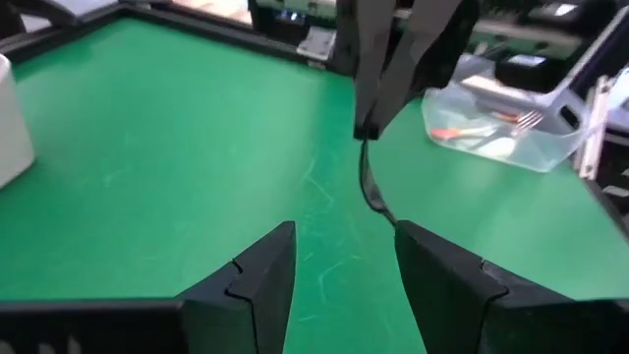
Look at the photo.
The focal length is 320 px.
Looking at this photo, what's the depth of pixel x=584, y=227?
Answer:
14.0 inches
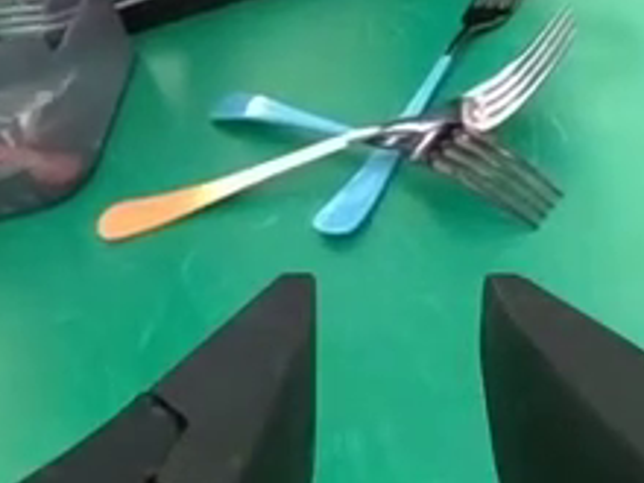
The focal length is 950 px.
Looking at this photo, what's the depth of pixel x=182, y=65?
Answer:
18.1 inches
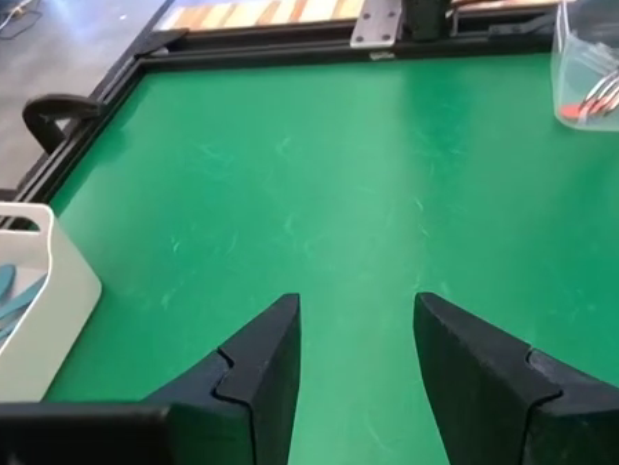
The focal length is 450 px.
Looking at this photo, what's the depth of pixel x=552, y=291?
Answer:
11.4 inches
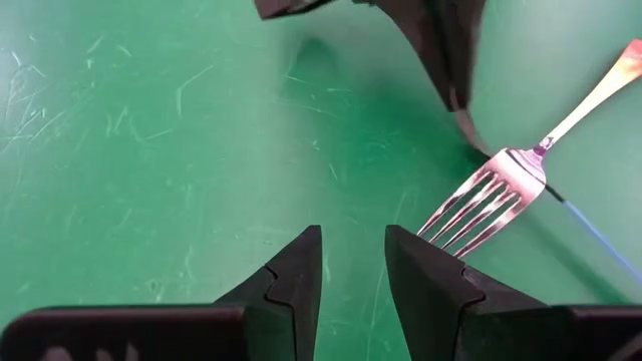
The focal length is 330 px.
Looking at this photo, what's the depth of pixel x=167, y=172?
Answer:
7.0 inches
